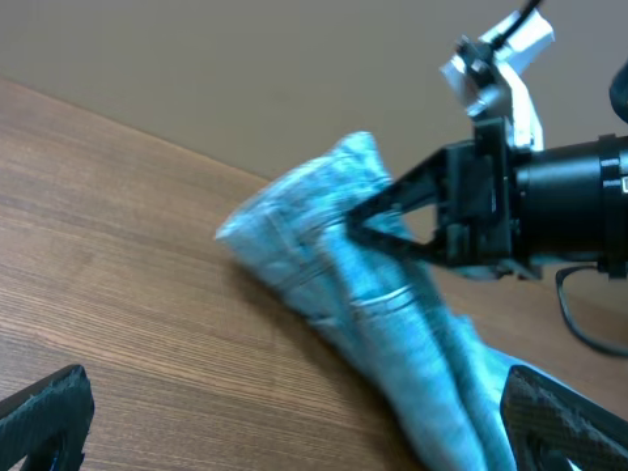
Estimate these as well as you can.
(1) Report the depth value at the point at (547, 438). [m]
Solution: 0.080 metres
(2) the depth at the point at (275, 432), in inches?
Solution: 11.2 inches
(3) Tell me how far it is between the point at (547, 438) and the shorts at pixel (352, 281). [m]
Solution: 0.192 metres
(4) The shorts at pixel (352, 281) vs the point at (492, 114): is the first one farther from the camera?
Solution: yes
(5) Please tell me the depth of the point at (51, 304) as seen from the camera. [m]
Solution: 0.288 metres
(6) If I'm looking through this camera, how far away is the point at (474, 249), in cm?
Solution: 19.5 centimetres
